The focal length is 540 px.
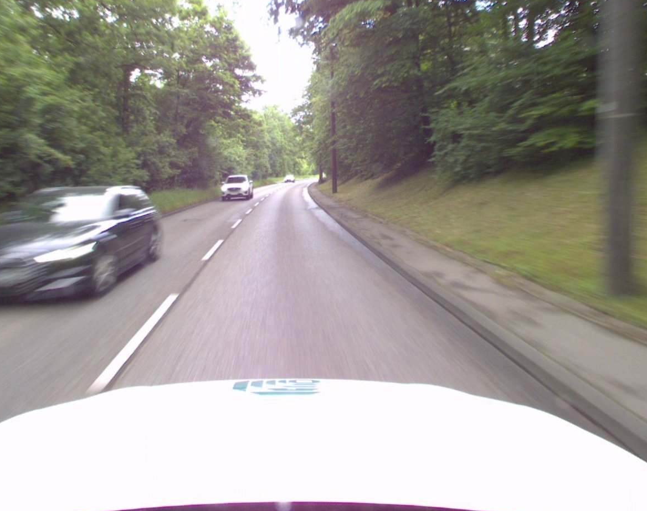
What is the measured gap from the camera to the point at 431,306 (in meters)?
6.57

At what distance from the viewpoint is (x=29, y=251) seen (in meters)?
6.97

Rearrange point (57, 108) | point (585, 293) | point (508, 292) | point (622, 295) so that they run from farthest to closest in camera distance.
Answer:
point (57, 108)
point (508, 292)
point (585, 293)
point (622, 295)

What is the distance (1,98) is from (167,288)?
310 inches

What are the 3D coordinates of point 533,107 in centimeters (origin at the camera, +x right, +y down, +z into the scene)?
(530, -380, 1396)

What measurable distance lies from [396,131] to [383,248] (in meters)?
22.1

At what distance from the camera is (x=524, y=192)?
1250 cm

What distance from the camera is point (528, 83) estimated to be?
12.9 m

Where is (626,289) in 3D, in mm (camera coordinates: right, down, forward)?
(2985, 286, 5839)

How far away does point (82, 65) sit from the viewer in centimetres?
1795

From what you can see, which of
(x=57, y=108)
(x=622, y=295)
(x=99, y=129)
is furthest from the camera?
(x=99, y=129)

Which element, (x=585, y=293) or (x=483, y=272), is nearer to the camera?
(x=585, y=293)

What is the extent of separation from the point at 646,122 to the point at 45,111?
1514cm

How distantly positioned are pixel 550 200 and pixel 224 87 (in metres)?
32.2

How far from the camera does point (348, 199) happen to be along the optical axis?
27.3 metres

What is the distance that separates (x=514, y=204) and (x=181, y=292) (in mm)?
7653

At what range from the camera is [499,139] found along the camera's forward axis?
15.2 metres

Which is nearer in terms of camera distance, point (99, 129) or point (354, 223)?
point (354, 223)

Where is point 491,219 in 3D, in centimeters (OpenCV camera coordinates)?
(338, -79, 1153)

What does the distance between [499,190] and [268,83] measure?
1100 inches

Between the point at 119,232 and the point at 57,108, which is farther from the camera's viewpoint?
the point at 57,108

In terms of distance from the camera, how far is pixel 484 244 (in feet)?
30.6

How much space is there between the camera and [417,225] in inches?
520
